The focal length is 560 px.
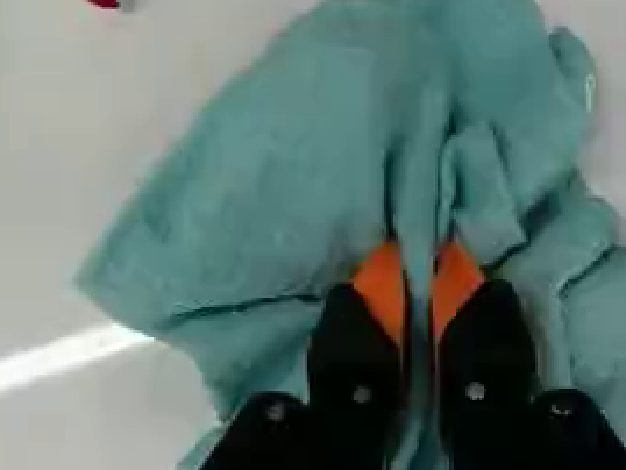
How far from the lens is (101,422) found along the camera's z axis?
0.739ft

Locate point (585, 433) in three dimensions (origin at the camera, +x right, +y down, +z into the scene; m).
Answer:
(0.057, 0.042, 0.113)

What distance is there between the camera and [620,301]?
0.170m

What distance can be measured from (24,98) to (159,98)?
5.7 centimetres

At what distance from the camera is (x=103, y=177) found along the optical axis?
0.796 ft

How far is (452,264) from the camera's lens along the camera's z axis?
156mm

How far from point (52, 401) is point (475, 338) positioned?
164 mm

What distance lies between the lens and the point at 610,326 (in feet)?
0.548

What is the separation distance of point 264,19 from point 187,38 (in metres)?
0.034

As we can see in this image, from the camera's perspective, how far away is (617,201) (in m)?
0.204

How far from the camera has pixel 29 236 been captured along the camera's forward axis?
0.243m

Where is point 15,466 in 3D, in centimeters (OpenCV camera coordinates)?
(-10.1, 7.9, 22.7)

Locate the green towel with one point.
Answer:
[266,177]

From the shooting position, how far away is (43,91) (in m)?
0.254

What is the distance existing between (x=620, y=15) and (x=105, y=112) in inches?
8.85
